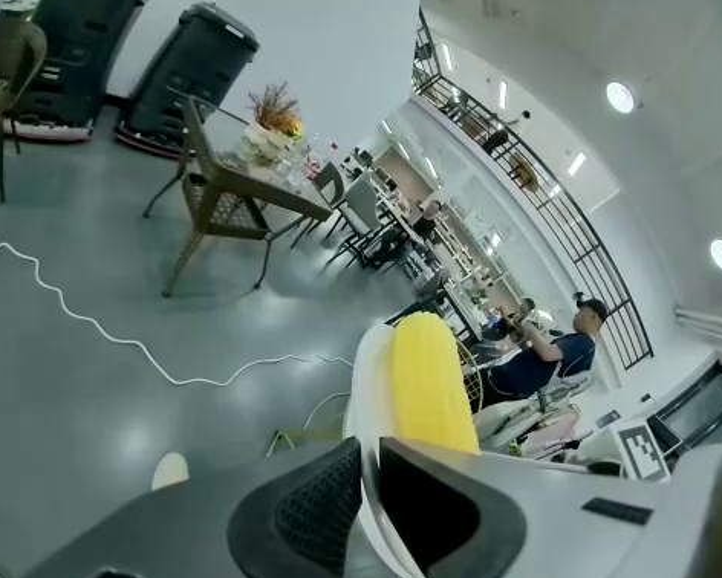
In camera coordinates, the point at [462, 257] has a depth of 455 cm.
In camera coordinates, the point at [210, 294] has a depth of 104 cm.
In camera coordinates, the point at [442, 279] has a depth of 238 cm.
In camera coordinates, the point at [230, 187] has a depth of 65 cm.
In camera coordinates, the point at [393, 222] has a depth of 296 cm.
